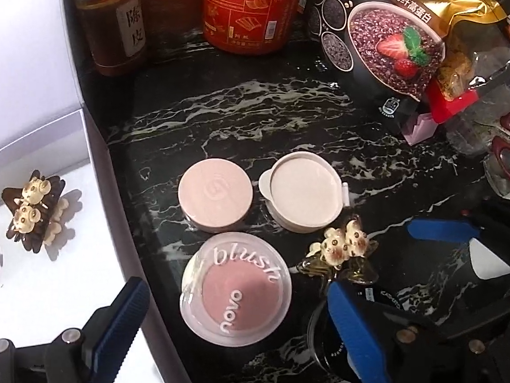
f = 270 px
**Question:** 3 cm: is the pink round compact at <215, 193> wider than that?
A. No
B. Yes
**Answer:** B. Yes

**Question:** What depth would a depth sensor at the camera report for the pink round compact at <215, 193>?
A. 10 cm
B. 18 cm
**Answer:** B. 18 cm

